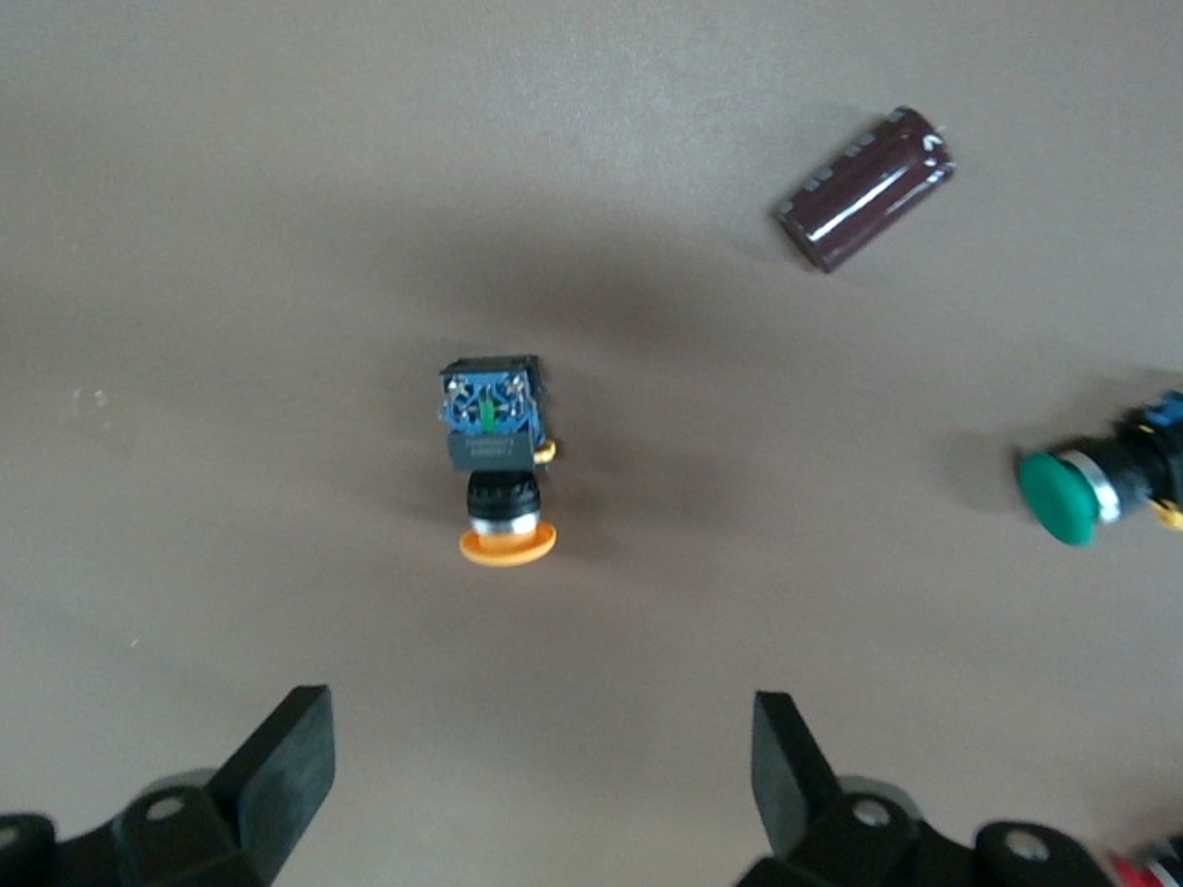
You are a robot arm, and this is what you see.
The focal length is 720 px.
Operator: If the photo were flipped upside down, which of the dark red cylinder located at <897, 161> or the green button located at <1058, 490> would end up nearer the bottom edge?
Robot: the dark red cylinder
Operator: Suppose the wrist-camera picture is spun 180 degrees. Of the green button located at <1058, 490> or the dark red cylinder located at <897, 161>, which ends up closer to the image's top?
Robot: the green button
